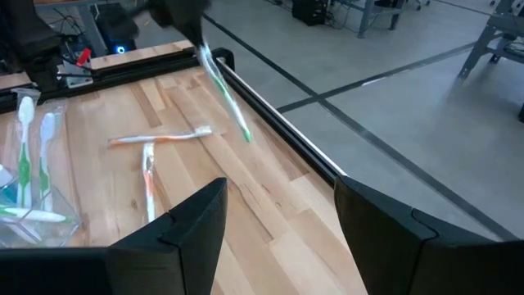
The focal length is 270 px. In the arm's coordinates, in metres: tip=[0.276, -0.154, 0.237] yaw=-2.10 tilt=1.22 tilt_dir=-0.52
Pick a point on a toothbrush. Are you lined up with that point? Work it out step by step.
Toothbrush: at (26, 110)
Where the gripper would land, going straight down: below the image
Error right in the image ≈ -0.287 m
Error up in the image ≈ 0.191 m
Image right, in the arm's axes = (cos(yaw), sin(yaw)) = (cos(-2.10), sin(-2.10)) = (-0.505, -0.863)
Image up, in the arm's axes = (-sin(yaw), cos(yaw)) = (0.863, -0.505)
Move = error right × image right + error up × image up = -0.287 × (-0.505, -0.863) + 0.191 × (0.863, -0.505) = (0.310, 0.151) m
New position = tip + move = (0.276, -0.154) + (0.310, 0.151) = (0.586, -0.003) m
Length of the move = √(0.310² + 0.151²) = 0.345 m
Lined up (within 0.02 m)? 0.345 ≥ 0.02, so no
